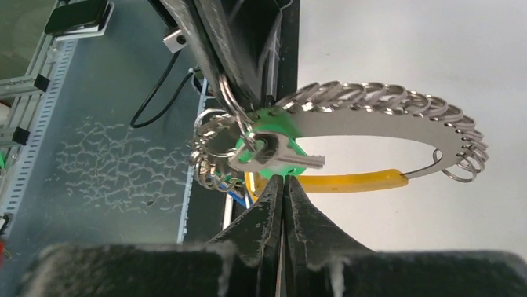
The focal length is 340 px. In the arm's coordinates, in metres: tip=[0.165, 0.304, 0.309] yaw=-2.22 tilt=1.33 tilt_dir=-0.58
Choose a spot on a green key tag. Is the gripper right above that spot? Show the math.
Green key tag: at (270, 122)
Spot straight below the gripper: (358, 254)
Error right in the image: about 0.003 m
Error up in the image: about 0.016 m
Image right, in the arm's axes = (cos(yaw), sin(yaw)) = (cos(-2.22), sin(-2.22)) = (-0.605, -0.797)
Image up, in the arm's axes = (-sin(yaw), cos(yaw)) = (0.797, -0.605)
Move = error right * image right + error up * image up = 0.003 * (-0.605, -0.797) + 0.016 * (0.797, -0.605) = (0.011, -0.012) m
Target = tip + move = (0.165, 0.304) + (0.011, -0.012) = (0.176, 0.292) m
Length of the move = sqrt(0.011^2 + (-0.012)^2) = 0.016 m
Lined up (within 0.02 m)? 0.016 < 0.02, so yes
